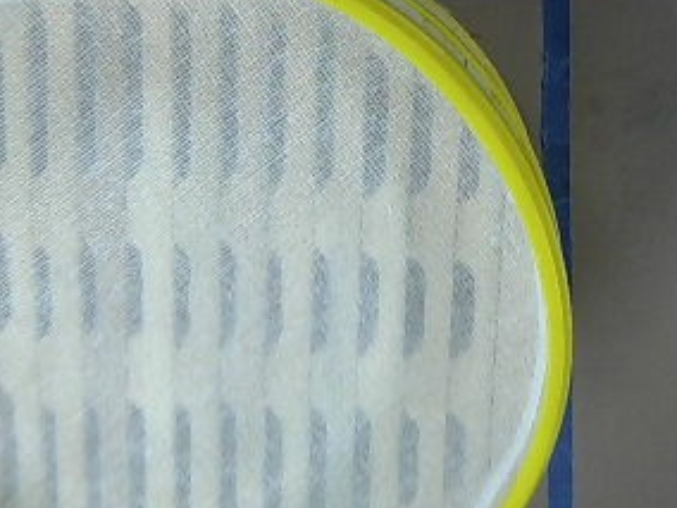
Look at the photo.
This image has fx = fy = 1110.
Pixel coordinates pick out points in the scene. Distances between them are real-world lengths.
How far is the point at column 344, row 296 from the point at column 315, row 494?
=> 6.1 cm
Looking at this photo, what's the depth of the point at column 270, row 170?
=> 32.6 cm
How far does the camera sit from the point at column 494, row 242?
=> 31.9 cm
From the point at column 270, row 170, how far is the point at column 644, row 451?
=> 20.0 cm
What is the depth value of the point at column 344, row 296?
=> 33.3 cm
